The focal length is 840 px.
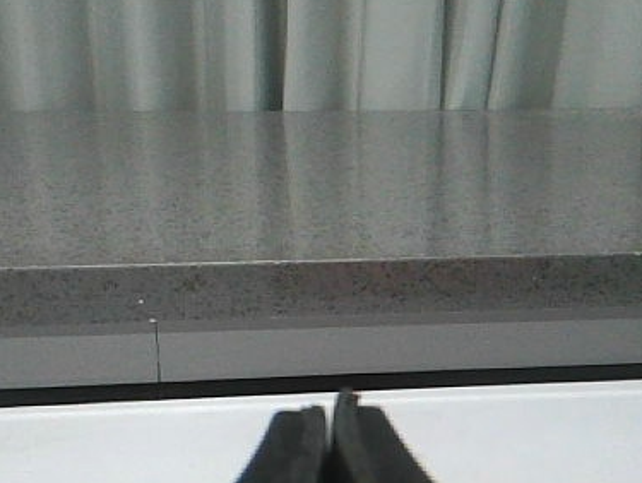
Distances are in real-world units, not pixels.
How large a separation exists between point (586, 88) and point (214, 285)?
70.0 cm

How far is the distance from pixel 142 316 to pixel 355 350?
0.481ft

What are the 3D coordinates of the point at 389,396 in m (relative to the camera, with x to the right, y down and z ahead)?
(0.047, 0.107, 0.575)

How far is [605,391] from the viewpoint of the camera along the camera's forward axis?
1.902ft

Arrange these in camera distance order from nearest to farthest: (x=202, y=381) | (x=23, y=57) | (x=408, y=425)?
(x=408, y=425) < (x=202, y=381) < (x=23, y=57)

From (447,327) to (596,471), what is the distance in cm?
14.1

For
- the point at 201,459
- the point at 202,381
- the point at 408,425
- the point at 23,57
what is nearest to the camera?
the point at 201,459

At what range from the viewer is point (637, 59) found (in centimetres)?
104.5

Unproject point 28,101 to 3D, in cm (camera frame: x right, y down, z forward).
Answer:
(-35.7, -17.0, 103.8)

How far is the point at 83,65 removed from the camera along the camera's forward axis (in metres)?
1.052

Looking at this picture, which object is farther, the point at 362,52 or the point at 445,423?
the point at 362,52

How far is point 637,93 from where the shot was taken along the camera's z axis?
1.057 metres

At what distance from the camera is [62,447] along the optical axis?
51.2cm

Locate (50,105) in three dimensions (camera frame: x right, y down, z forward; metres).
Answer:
(-0.337, -0.169, 1.058)

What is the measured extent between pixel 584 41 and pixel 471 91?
0.152 meters

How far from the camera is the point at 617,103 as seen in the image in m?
1.070

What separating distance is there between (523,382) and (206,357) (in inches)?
8.95

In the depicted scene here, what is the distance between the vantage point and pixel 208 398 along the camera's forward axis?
0.578 m

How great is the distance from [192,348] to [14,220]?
176 mm

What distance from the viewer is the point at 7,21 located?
100.8 centimetres

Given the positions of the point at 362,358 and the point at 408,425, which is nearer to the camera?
the point at 408,425

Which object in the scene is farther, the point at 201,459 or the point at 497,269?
the point at 497,269

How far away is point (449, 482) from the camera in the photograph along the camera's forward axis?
1.572 ft
